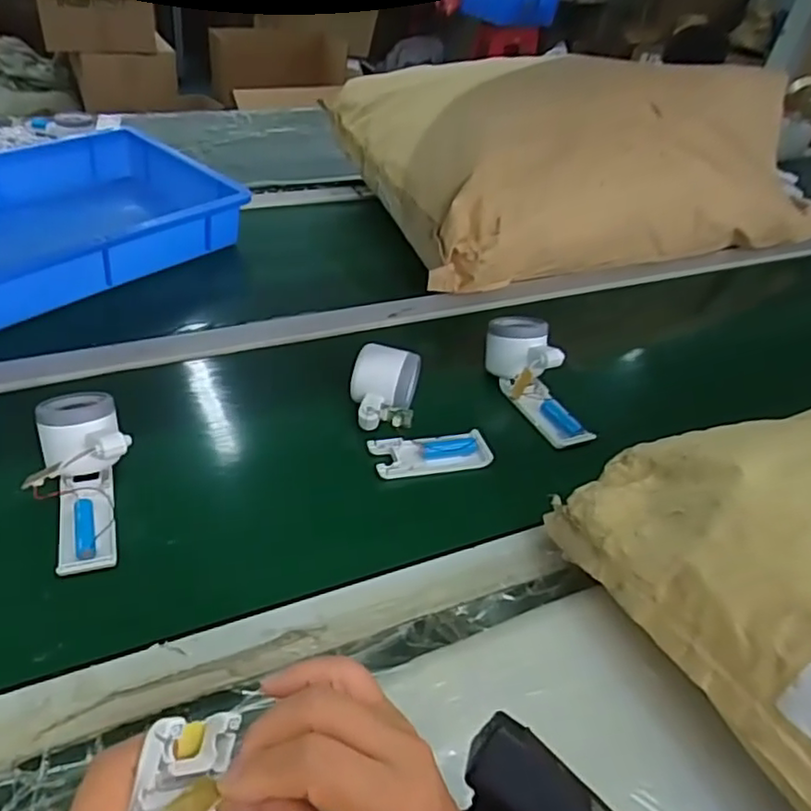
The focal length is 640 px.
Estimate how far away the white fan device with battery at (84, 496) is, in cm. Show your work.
Edges: (86, 392), (62, 577)
Actual size ≈ 14.2 cm
Size in the image = √((86 - 62)² + (577 - 392)²) = 187 px
Distance from the camera = focal length × actual size / size in the image = 640 × 14.2 / 187 = 48.6 cm
